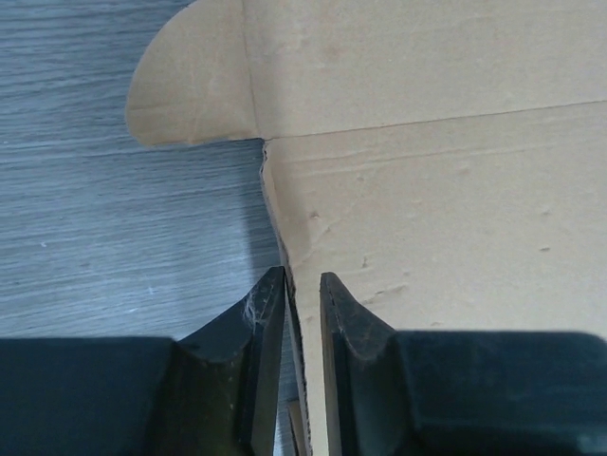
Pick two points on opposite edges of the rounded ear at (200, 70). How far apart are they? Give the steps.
True size ≈ 4.5 cm
Edges: (132, 78), (248, 66)
Apparent size = √((248 − 132)² + (78 − 66)²) = 117 px
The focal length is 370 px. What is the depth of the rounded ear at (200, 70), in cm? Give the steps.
Depth = focal length × true size / apparent size = 370 × 4.5 / 117 = 14.2 cm
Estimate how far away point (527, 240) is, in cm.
20.1
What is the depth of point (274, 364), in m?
0.097
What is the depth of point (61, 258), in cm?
18.5
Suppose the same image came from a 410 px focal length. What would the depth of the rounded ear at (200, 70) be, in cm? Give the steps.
Depth = focal length × true size / apparent size = 410 × 4.5 / 117 = 15.8 cm
